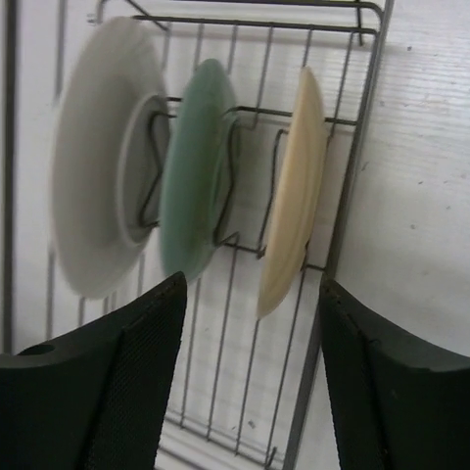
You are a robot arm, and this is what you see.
<question>Which one is less far from the gripper tips: the white plate at (x=116, y=78) or the tan plate at (x=303, y=164)?</question>
<answer>the tan plate</answer>
<question>Is the teal plate at (x=203, y=152) less than 7 cm from where the fingers end? Write 1 for yes and 0 for no.</question>
<answer>0</answer>
